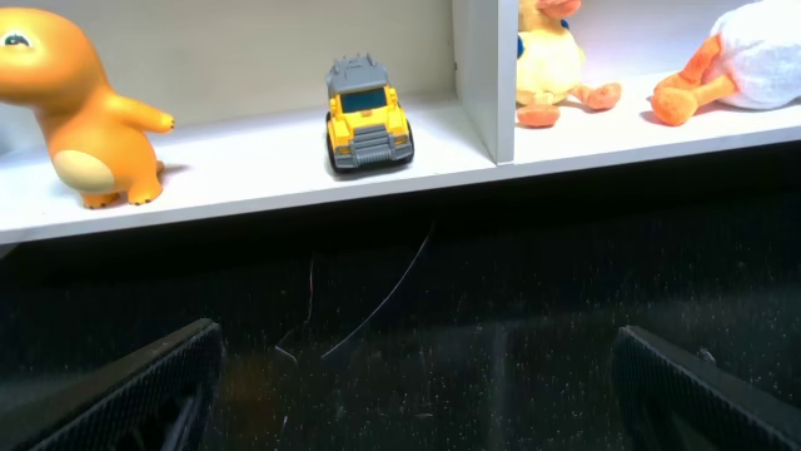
Can I get the width of the yellow plastic toy truck located at x=371, y=138? Round it. Don't use digits. Answer: Five centimetres
I'm curious how long the yellow plastic toy truck located at x=371, y=138 is. Round it. Don't use digits. Answer: Eight centimetres
